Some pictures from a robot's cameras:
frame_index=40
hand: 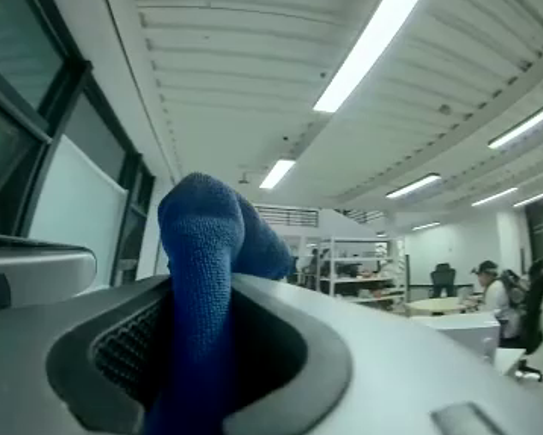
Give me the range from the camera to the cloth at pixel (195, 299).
9cm, roughly.
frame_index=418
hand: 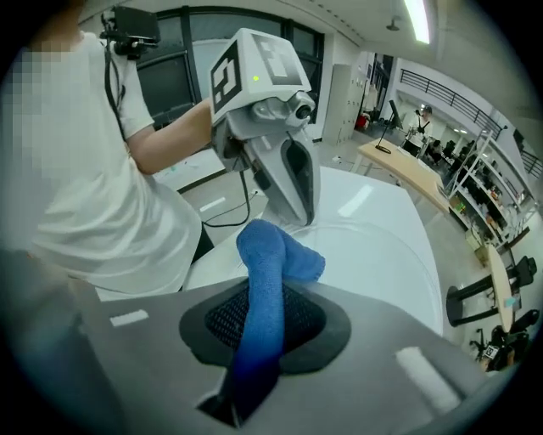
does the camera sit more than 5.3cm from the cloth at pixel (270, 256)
yes
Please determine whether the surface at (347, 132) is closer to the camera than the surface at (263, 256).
no
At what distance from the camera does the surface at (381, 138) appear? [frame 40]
Maybe 283cm.
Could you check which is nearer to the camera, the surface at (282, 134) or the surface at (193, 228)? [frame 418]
The closer one is the surface at (282, 134).
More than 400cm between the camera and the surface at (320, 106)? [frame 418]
no
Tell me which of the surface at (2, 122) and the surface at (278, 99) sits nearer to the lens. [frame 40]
The surface at (2, 122), it seems.
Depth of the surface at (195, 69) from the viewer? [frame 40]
The camera is 153cm from the surface at (195, 69).
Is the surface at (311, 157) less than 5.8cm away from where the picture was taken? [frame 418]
no
